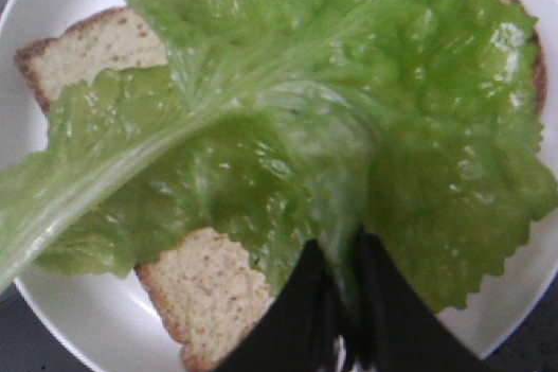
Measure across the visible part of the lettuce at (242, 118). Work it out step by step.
Real size ≈ 12.2 cm
Endpoints: (52, 108), (540, 134)
Apparent size = √((540 - 52)² + (134 - 108)²) = 489 px
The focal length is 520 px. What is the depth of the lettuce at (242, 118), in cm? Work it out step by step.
Distance from the camera = focal length × real size / apparent size = 520 × 12.2 / 489 = 13.0 cm
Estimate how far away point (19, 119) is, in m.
0.164
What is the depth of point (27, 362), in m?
0.162
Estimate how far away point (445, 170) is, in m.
0.122
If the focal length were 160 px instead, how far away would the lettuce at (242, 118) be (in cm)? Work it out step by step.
Distance from the camera = focal length × real size / apparent size = 160 × 12.2 / 489 = 4.0 cm
